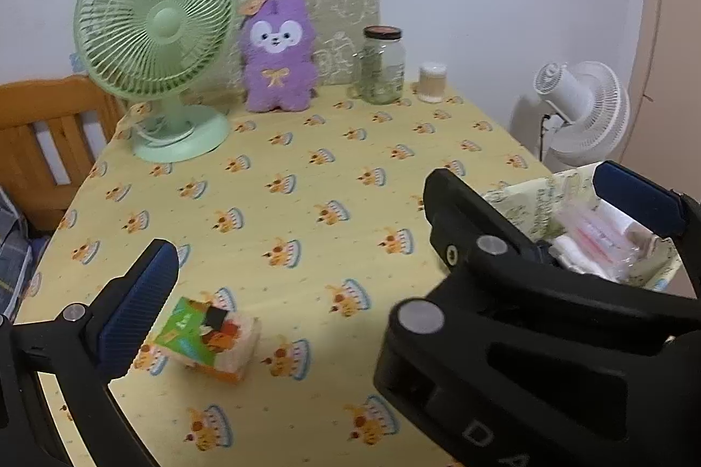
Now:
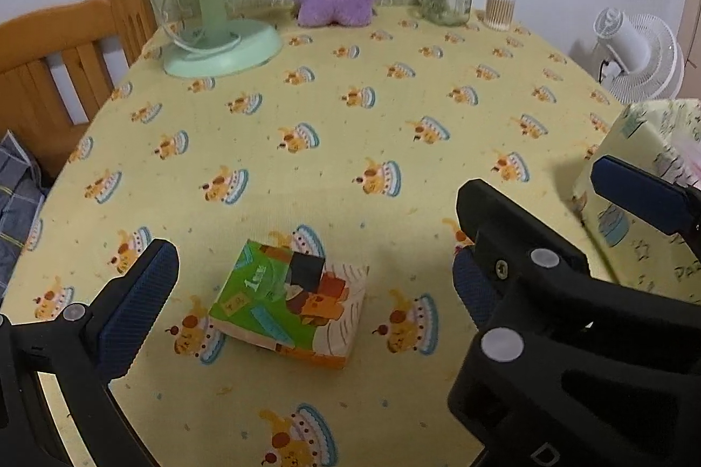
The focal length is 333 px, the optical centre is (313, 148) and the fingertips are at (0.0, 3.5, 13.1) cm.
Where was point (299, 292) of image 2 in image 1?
[209, 331]
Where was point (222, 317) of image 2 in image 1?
[162, 343]
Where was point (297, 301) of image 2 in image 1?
[207, 336]
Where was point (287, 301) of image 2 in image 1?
[201, 336]
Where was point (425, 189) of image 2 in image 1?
[317, 262]
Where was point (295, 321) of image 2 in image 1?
[204, 348]
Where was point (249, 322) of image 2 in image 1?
[177, 347]
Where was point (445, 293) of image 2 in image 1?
[318, 339]
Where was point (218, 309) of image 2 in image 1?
[159, 339]
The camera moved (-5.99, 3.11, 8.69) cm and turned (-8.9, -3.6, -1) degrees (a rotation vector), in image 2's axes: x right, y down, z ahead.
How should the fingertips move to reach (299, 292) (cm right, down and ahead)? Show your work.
In image 1: (209, 331)
Lens distortion: too large to triangulate
Depth by eye ≈ 15.3 cm
Right of the camera ≈ -0.7 cm
Down from the camera ≈ 7.1 cm
From the fingertips = (right, down, depth) - fingertips = (-0.7, 7.1, 15.3) - (0.0, 3.5, 13.1) = (-0.7, 3.6, 2.2) cm
Between the fingers? no
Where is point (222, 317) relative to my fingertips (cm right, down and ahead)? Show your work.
In image 1: (162, 343)
Lens distortion: too large to triangulate
Depth by eye ≈ 14.2 cm
Right of the camera ≈ -4.4 cm
Down from the camera ≈ 8.2 cm
From the fingertips = (right, down, depth) - fingertips = (-4.4, 8.2, 14.2) - (0.0, 3.5, 13.1) = (-4.4, 4.7, 1.1) cm
Between the fingers? no
